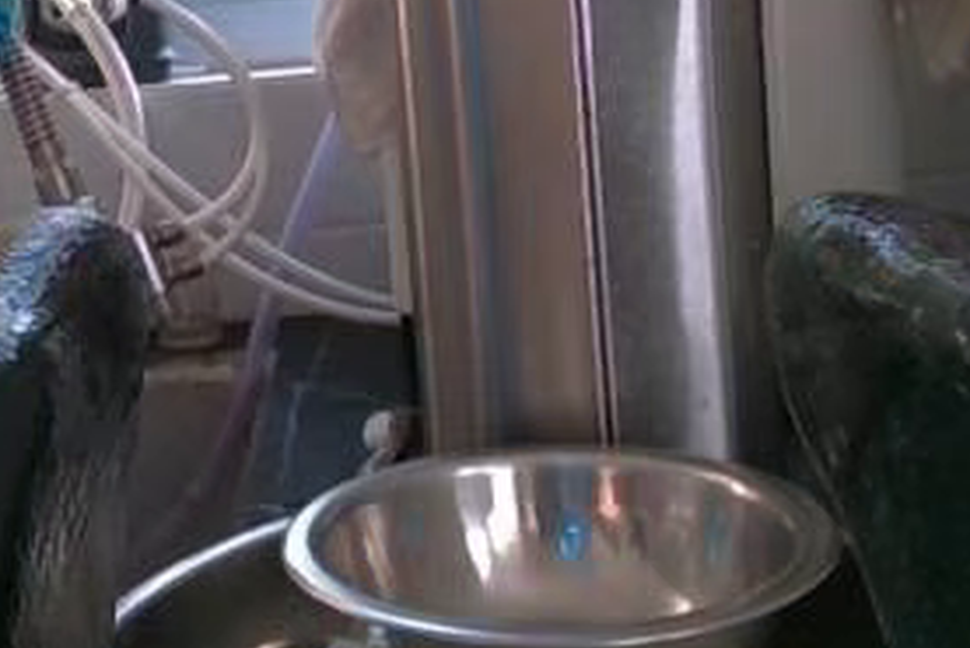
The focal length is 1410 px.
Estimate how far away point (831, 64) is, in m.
0.546
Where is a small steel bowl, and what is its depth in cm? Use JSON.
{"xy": [649, 597], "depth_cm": 32.2}
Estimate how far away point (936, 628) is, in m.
0.078
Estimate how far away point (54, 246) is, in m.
0.090
